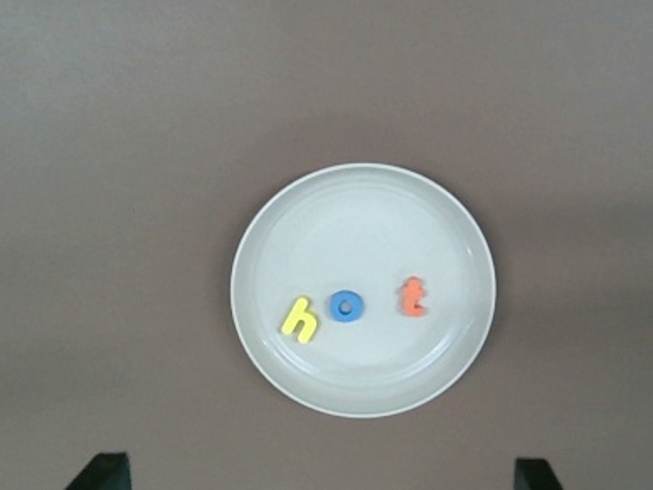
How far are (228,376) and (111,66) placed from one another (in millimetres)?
253

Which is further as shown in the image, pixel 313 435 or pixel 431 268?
pixel 313 435

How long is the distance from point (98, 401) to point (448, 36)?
39.8 centimetres

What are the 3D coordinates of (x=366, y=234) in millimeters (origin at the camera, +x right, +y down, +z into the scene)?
(31, -8, 497)

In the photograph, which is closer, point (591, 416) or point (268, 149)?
point (268, 149)

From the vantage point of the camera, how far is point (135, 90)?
1.591ft

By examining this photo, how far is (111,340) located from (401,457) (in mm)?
253

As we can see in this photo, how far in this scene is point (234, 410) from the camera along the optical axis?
0.538m

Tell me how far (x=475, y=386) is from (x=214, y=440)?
21.9cm

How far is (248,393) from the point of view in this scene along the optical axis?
534 mm

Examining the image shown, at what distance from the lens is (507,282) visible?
0.502 meters

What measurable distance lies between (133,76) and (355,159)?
0.173 m

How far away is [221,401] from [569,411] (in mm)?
285

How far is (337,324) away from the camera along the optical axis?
0.514 m

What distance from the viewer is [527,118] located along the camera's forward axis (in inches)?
18.65

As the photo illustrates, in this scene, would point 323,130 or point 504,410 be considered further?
point 504,410

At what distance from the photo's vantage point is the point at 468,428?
0.532 metres

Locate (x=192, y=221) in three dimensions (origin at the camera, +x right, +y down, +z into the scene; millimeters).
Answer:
(-101, -18, 505)

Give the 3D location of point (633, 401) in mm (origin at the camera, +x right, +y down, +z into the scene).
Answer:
(252, 129, 518)

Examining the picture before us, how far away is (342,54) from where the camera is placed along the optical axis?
471 mm

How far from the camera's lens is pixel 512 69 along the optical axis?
46.6cm
